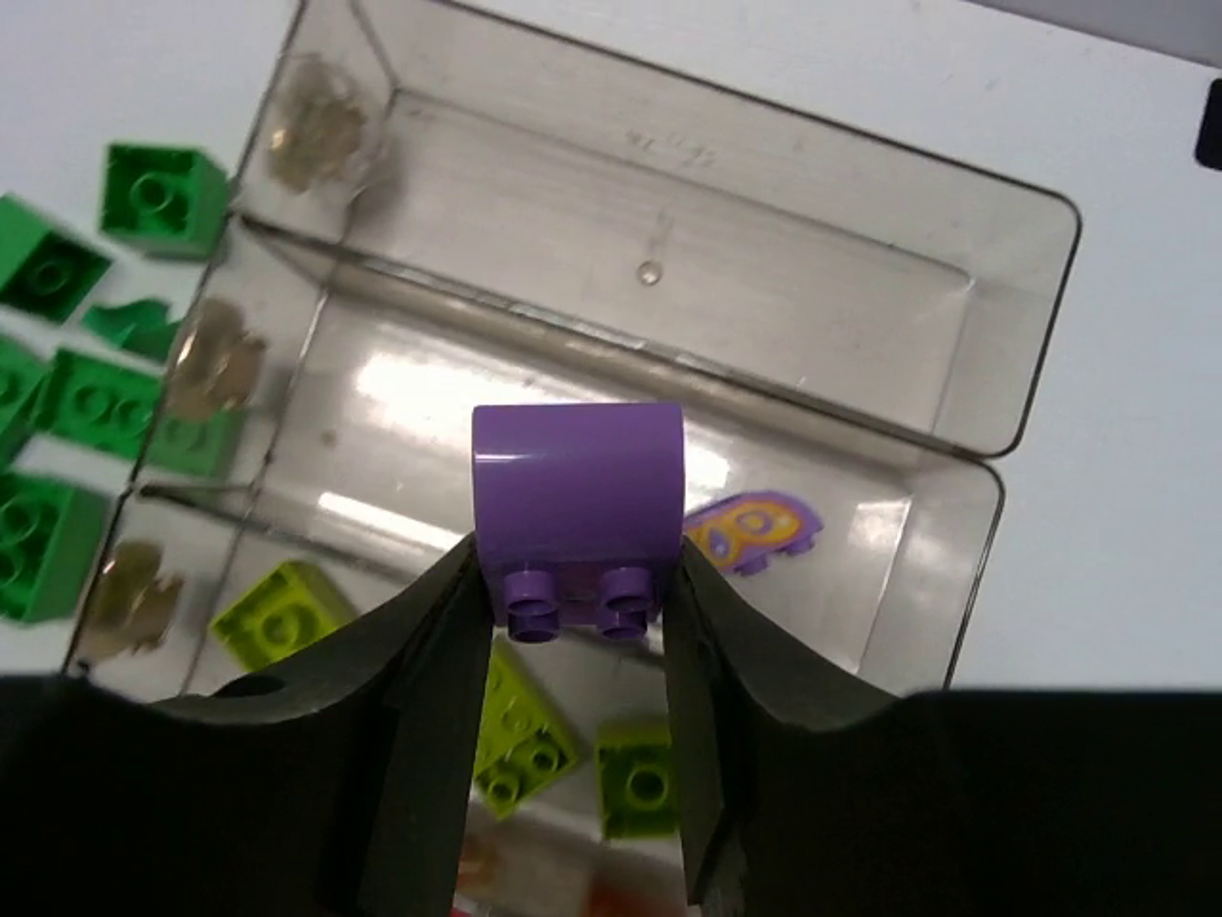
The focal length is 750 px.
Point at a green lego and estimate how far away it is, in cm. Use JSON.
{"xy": [167, 191], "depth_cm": 25.0}
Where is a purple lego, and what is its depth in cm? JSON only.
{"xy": [579, 482], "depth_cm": 11.7}
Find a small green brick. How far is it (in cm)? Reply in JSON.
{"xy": [527, 749], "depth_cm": 23.9}
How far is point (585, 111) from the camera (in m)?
0.245
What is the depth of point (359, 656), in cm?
8.6
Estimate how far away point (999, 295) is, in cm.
25.0
